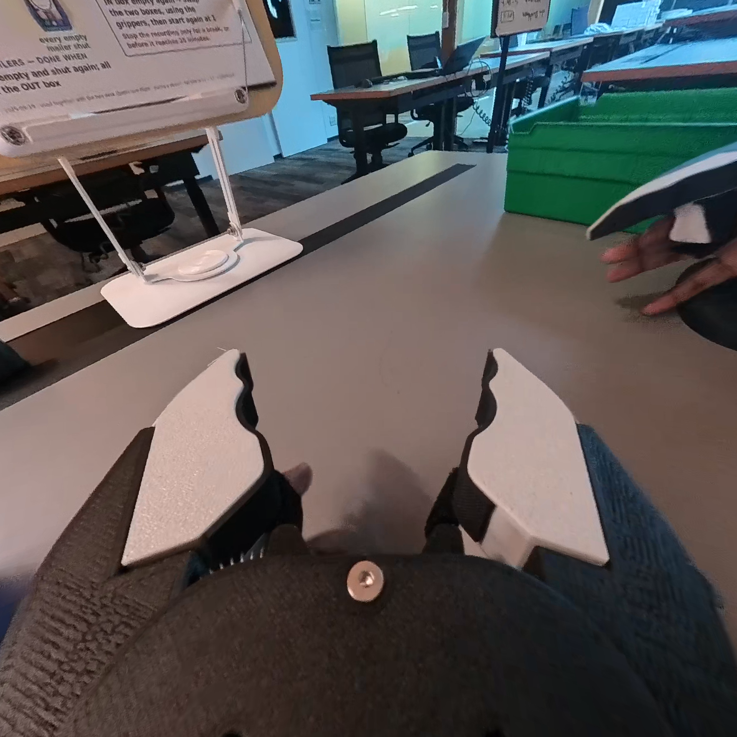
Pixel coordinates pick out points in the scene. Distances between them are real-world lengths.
How much is the distance from pixel x=552, y=165 to pixel x=352, y=360? 34.4 centimeters.
What is the true 3D distance from pixel x=504, y=206 to pixel x=622, y=52? 628.5 centimeters.
Is pixel x=718, y=417 farther from the camera than pixel x=664, y=249, or is it the other way around? Pixel x=664, y=249.
Depth estimate for pixel x=352, y=360, please. 25.4 centimeters.
Which one is more in the foreground, pixel x=552, y=165 or pixel x=622, y=52? Pixel x=552, y=165.
What's the camera's distance to pixel x=504, y=206? 43.4 centimeters.
